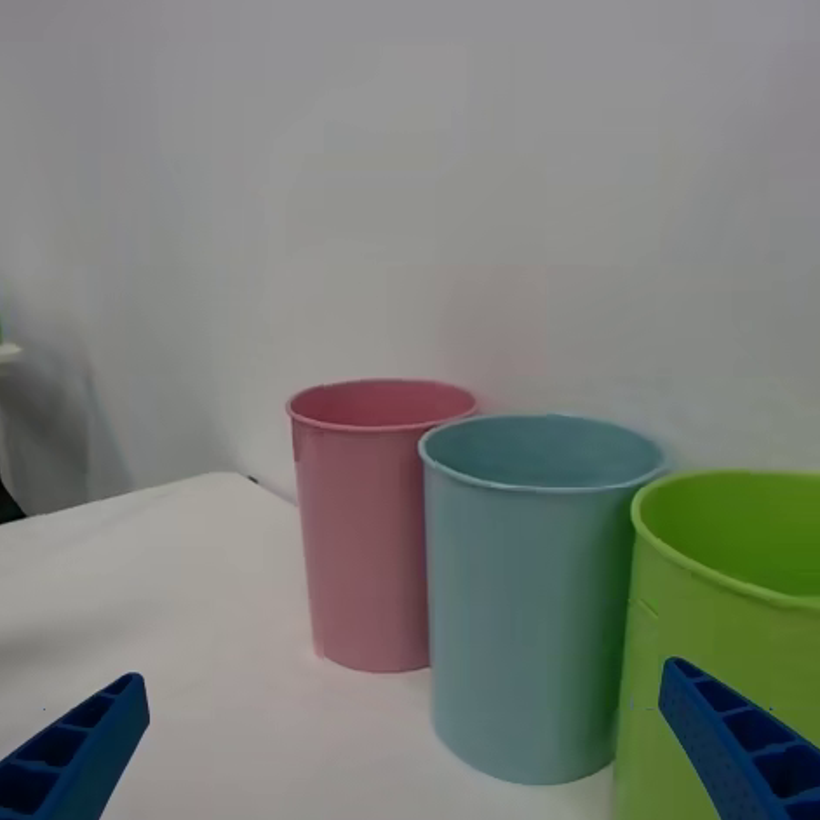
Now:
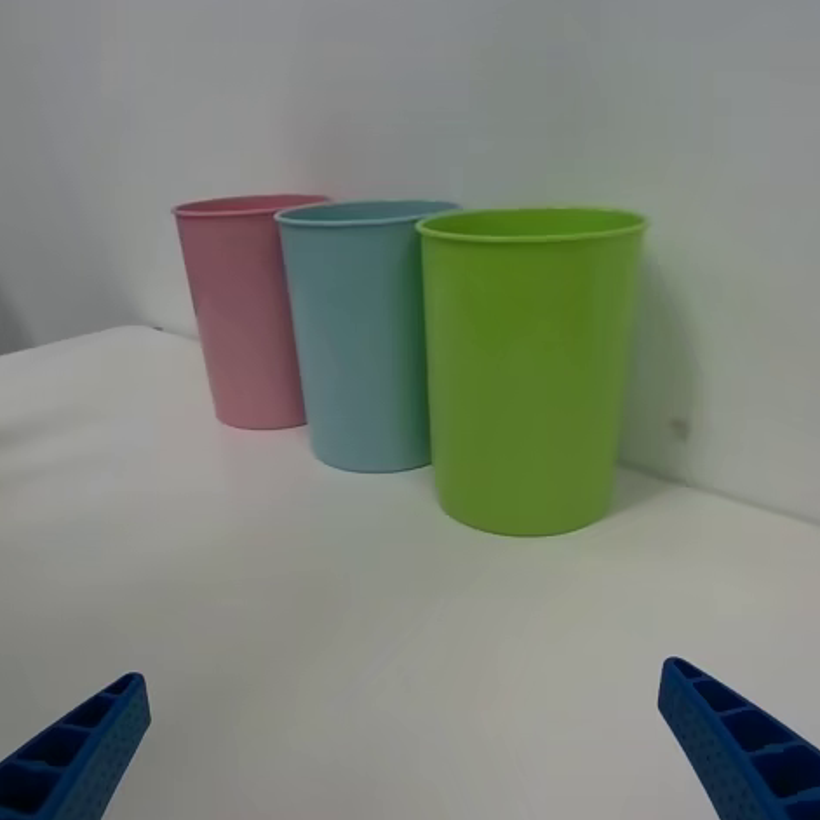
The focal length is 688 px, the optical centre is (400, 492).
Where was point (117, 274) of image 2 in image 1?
[216, 416]
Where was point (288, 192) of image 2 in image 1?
[421, 375]
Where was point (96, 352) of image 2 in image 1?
[184, 510]
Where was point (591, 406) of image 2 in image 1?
out of view
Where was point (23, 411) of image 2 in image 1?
[93, 600]
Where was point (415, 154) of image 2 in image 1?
[595, 364]
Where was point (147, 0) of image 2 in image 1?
[281, 155]
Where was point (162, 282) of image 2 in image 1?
[263, 436]
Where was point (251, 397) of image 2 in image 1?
[359, 634]
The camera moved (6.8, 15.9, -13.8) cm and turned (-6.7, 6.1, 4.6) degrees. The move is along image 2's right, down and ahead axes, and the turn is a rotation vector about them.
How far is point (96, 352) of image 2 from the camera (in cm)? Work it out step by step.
In image 1: (184, 510)
Lens distortion: small
Corrected for the turn = (184, 510) rotated by (6.7, -6.1, -4.6) degrees = (99, 450)
Parallax in y = 450 − 352 = 98 px
Pixels from centre = 450 − 492 = -42 px
Depth = (focal length × move down − pixels from centre × move ahead) / parallax = (688 × 15.9 − (-42) × (-13.8)) / 98 = (10939.2 − 579.6) / 98 = 10359.6 / 98 = 105.7 cm
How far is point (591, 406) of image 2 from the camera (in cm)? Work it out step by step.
In image 1: out of view, so can't triangulate
Depth by eye ≈ 49.1 cm
